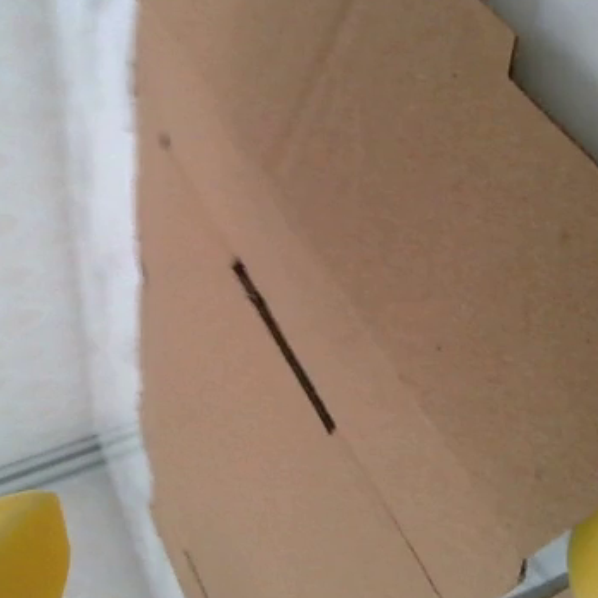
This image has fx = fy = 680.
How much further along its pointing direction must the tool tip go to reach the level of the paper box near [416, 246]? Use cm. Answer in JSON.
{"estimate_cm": 4.7}
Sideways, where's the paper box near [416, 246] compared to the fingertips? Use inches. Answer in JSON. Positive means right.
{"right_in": 0.7}
